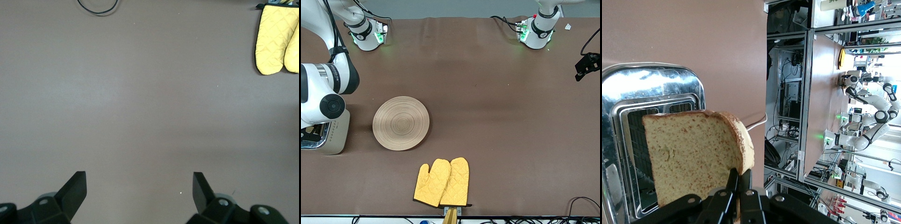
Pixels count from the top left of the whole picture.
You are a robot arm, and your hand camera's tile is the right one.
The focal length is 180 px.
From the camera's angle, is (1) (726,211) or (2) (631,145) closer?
(1) (726,211)

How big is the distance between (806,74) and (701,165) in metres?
1.210

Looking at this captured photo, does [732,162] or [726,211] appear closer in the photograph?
[726,211]

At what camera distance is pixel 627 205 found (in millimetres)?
218

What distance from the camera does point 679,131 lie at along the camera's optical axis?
20.6 cm

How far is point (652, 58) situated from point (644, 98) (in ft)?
0.694

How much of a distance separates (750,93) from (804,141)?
863mm

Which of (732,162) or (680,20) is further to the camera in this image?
(680,20)

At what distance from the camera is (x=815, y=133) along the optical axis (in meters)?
1.566

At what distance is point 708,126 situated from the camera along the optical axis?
7.24 inches

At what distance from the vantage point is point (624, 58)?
340 mm

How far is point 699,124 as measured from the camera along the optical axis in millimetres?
192

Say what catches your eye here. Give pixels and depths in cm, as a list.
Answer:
- bread (693, 156): 19.5 cm

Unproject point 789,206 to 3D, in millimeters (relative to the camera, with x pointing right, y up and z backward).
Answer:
(21, -53, -101)

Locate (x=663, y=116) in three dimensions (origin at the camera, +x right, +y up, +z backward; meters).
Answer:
(-0.106, -0.004, -0.213)

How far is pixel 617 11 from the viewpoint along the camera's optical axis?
32.3 cm

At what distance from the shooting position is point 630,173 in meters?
0.216

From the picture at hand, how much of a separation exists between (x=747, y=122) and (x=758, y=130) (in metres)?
0.099
